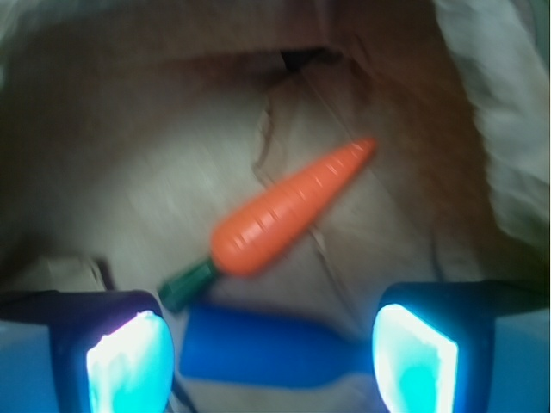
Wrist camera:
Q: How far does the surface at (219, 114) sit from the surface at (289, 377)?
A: about 132 mm
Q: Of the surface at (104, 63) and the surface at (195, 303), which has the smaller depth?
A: the surface at (104, 63)
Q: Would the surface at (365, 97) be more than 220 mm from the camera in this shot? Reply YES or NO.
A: NO
